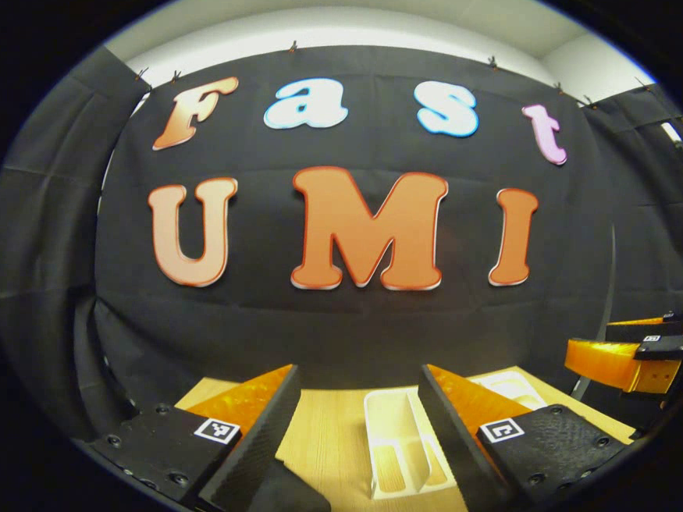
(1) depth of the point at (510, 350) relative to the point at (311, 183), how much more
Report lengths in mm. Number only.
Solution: 83
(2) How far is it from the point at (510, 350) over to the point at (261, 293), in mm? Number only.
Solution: 787
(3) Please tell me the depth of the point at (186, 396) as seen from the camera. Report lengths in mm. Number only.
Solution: 543
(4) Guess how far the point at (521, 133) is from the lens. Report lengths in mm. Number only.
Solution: 520
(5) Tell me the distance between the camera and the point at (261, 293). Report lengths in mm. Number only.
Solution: 589
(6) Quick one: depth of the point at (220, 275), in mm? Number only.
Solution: 586
